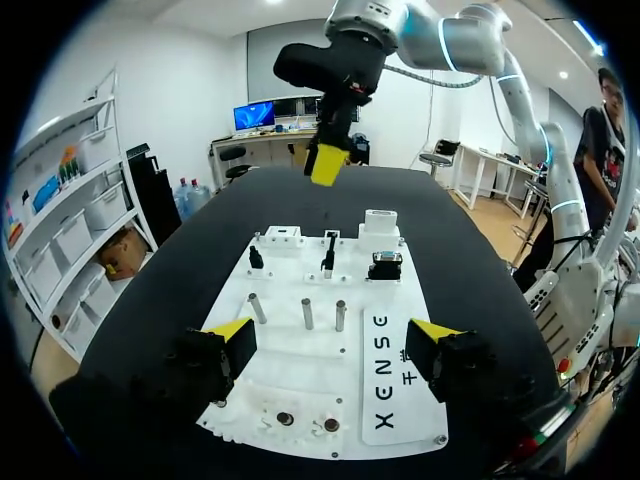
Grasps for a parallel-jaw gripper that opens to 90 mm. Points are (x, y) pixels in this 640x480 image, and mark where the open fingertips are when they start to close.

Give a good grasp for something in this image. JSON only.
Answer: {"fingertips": [[252, 280], [264, 255]]}

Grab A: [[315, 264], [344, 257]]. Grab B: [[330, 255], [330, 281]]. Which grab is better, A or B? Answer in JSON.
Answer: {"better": "A", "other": "finger_hits_object"}

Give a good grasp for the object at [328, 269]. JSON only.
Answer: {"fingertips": [[318, 256], [347, 273]]}

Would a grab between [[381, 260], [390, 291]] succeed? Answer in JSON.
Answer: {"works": true}

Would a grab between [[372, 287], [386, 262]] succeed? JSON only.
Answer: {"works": true}

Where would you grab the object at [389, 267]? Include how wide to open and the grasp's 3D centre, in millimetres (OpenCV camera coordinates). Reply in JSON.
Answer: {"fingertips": [[350, 268], [416, 279]], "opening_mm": 84, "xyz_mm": [65, 36, 249]}

